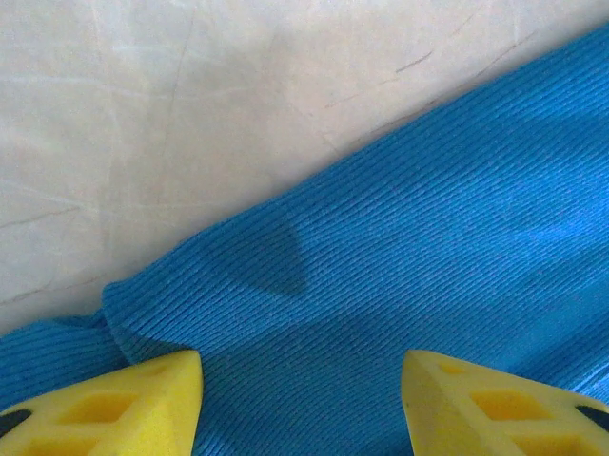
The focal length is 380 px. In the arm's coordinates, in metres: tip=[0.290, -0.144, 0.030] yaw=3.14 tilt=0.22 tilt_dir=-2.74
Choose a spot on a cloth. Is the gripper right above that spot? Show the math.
Cloth: at (453, 239)
Where the gripper would land: (297, 355)
Offset right in the picture: about 0.042 m
Offset up in the picture: about 0.028 m
Picture right, in the arm's axes = (cos(yaw), sin(yaw)) = (cos(3.14), sin(3.14)) = (-1.000, 0.002)
Picture up, in the arm's axes = (-sin(yaw), cos(yaw)) = (-0.002, -1.000)
Move = offset right * picture right + offset up * picture up = 0.042 * (-1.000, 0.002) + 0.028 * (-0.002, -1.000) = (-0.042, -0.028) m
New position = tip + move = (0.290, -0.144) + (-0.042, -0.028) = (0.248, -0.172) m
Length of the move = sqrt((-0.042)^2 + (-0.028)^2) = 0.050 m
Lined up (within 0.02 m)? 0.050 >= 0.02, so no
